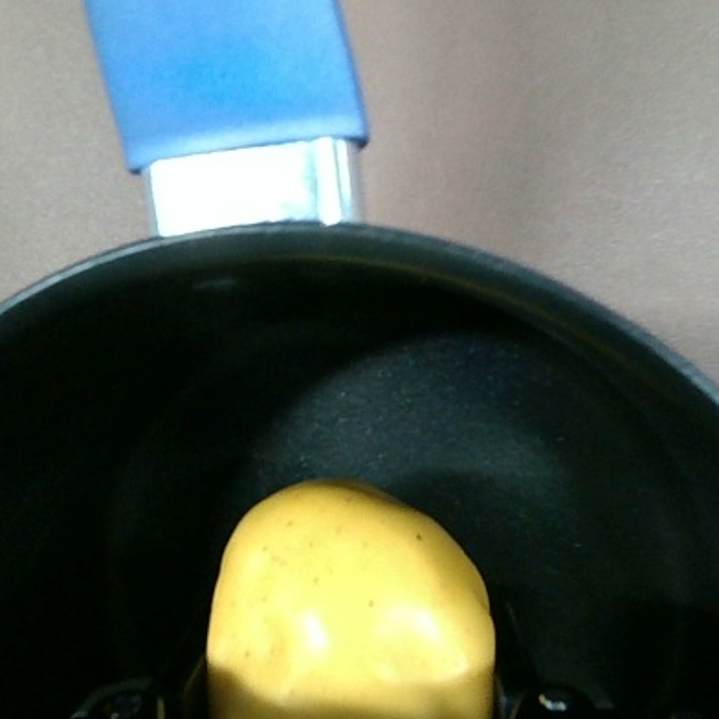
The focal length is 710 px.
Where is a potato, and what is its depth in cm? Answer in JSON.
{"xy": [351, 639], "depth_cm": 12.1}
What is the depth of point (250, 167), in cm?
10.0
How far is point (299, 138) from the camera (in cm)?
9.9
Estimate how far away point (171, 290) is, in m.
0.103
